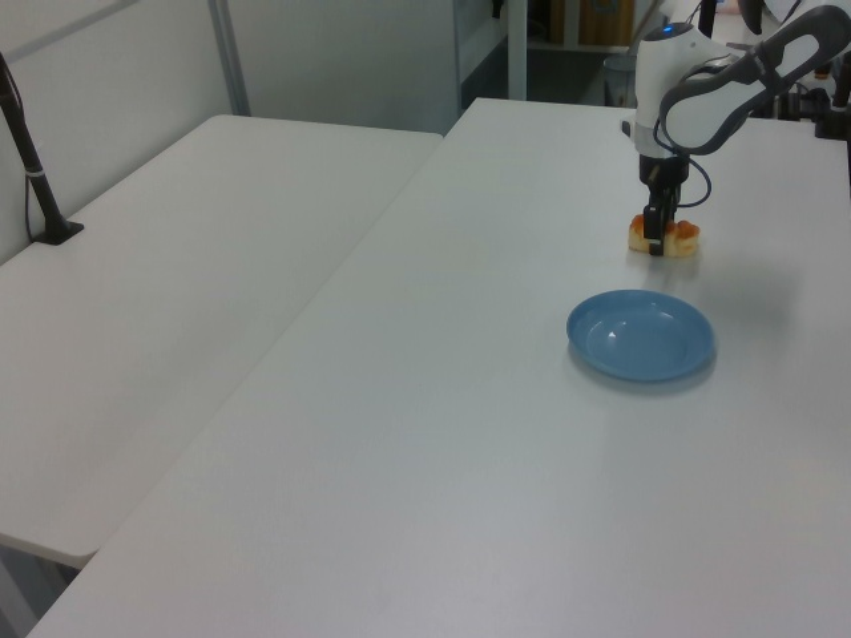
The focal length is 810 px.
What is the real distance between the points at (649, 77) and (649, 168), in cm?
14.5
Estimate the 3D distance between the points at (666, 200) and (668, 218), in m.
0.030
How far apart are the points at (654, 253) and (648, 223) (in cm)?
7.0
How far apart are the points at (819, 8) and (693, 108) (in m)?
0.178
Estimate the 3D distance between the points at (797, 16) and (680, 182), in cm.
32.8
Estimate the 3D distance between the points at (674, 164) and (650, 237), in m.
0.120
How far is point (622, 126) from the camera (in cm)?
128.0
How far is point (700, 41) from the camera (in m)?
1.109
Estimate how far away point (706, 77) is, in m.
1.054
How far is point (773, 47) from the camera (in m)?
0.965
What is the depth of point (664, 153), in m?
1.203
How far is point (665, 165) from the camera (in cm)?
122.0
